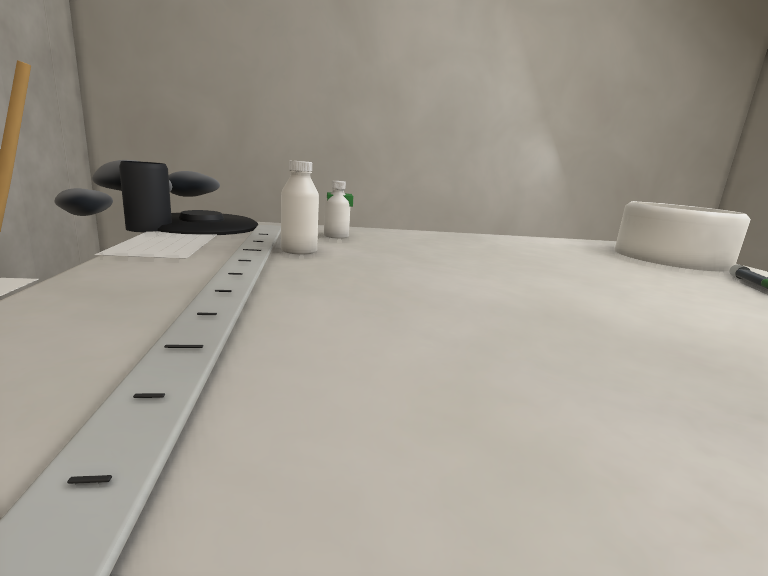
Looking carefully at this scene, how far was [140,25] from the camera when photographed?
5.800 feet

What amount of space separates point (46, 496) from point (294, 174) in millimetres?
634

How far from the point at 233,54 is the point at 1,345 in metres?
1.873

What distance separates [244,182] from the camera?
6.618 ft

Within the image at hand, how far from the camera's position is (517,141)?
215.5cm

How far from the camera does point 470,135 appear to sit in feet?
6.925

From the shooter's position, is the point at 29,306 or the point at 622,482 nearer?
the point at 622,482

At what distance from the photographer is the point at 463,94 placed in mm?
2046

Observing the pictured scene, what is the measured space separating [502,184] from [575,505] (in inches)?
84.63

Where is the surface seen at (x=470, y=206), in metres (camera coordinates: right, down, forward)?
(0.464, -0.437, 2.222)

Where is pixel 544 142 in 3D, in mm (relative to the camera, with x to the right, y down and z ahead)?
(843, -765, 2178)

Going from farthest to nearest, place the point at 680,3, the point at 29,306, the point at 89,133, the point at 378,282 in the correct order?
the point at 680,3, the point at 89,133, the point at 378,282, the point at 29,306

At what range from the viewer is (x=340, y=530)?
8.33 inches

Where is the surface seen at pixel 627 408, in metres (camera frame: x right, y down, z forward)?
(0.204, 0.101, 0.347)

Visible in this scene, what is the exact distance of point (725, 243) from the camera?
935mm

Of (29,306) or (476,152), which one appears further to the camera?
(476,152)

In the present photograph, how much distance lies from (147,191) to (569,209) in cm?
212.2

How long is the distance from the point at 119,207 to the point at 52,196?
1.096 feet

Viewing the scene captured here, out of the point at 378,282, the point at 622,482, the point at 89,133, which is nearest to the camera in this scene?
the point at 622,482

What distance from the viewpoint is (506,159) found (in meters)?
2.175

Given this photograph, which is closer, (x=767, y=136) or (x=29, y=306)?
(x=29, y=306)

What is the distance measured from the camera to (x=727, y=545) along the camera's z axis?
0.726 ft

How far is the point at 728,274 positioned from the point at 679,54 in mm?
1854
